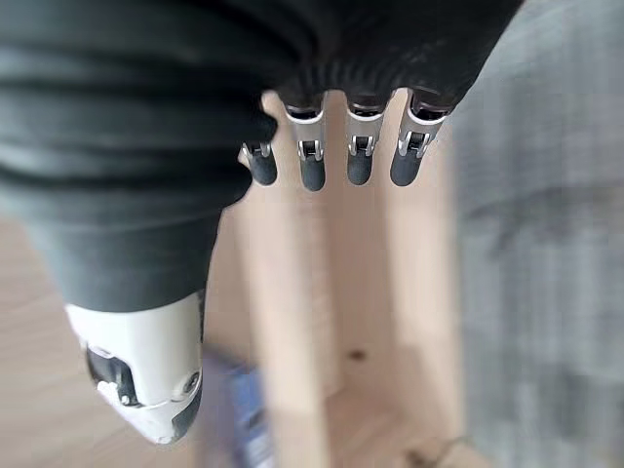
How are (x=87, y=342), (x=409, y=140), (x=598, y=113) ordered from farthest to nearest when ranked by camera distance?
(x=598, y=113), (x=409, y=140), (x=87, y=342)

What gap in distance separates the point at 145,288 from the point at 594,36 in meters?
0.748

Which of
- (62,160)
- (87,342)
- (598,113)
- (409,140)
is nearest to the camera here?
(62,160)

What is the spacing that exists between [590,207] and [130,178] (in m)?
0.701

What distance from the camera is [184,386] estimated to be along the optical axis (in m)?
0.082

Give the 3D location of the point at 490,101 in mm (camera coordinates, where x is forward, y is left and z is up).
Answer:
(597, -374, 287)

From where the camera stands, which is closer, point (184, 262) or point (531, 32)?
point (184, 262)

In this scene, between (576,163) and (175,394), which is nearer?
(175,394)

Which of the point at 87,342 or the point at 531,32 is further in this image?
the point at 531,32

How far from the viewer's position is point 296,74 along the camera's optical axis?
67mm

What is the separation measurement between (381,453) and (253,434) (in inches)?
12.81

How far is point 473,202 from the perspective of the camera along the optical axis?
0.641m

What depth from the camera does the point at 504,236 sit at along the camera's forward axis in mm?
611

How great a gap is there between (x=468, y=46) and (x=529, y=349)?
2.358 ft

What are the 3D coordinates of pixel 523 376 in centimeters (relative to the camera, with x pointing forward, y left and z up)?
(62.0, -45.3, -25.6)

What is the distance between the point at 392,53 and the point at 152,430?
4.63 inches

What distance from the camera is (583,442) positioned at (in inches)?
22.02

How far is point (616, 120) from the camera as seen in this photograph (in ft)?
1.569

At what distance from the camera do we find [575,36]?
498 mm

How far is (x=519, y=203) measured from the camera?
1.922 feet

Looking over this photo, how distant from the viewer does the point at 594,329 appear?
53.1 cm

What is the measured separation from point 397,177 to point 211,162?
15.5 centimetres

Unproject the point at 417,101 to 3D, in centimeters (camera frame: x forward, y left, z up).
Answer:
(11.4, -4.4, 5.5)
